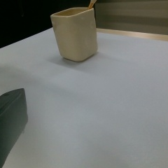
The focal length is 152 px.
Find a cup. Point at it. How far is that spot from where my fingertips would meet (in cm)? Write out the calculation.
Where the fingertips would meet: at (97, 95), depth ≈ 11.2 cm
Cup: at (75, 33), depth ≈ 32.6 cm
Ahead = object depth − fingertip depth = 32.6 − 11.2 = 21.4 cm
Right of the fingertips ≈ -3.0 cm
Down from the fingertips ≈ -11.8 cm
Distance = √(ahead² + right² + down²) = √(21.4² + (-3.0)² + (-11.8)²) = 24.6 cm
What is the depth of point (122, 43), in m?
0.424
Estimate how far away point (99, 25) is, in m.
1.737
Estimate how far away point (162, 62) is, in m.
0.315
